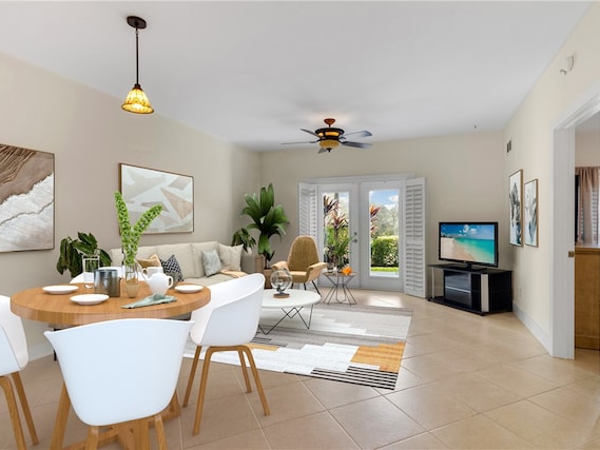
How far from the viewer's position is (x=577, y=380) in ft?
9.14

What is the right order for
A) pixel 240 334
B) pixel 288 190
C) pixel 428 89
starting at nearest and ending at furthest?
1. pixel 240 334
2. pixel 428 89
3. pixel 288 190

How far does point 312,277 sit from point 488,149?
138 inches

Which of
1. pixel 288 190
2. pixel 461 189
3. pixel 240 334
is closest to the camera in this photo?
pixel 240 334

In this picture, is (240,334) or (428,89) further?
(428,89)

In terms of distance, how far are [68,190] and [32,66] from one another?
1.15 m

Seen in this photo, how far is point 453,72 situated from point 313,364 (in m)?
3.03

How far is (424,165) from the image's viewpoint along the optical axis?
6.45 m

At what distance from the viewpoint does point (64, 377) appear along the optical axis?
1.49m

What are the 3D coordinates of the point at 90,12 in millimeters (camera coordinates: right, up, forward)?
(-1433, 1457, 2635)

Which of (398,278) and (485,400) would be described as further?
(398,278)

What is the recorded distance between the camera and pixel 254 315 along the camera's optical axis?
7.55 ft

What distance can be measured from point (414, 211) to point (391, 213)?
0.62 meters

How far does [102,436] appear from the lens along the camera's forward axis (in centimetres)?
204

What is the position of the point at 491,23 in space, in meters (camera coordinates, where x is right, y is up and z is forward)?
(1.41, 1.48, 2.73)

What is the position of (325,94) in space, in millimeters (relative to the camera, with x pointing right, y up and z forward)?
(287, 1468, 4231)

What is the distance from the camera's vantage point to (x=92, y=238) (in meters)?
3.63

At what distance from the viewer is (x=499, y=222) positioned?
5.93m

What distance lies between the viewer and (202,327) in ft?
7.73

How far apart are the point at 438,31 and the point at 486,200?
389 cm

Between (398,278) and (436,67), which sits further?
(398,278)

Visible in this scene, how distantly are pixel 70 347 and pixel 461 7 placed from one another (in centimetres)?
295

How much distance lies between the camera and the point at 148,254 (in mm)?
4488
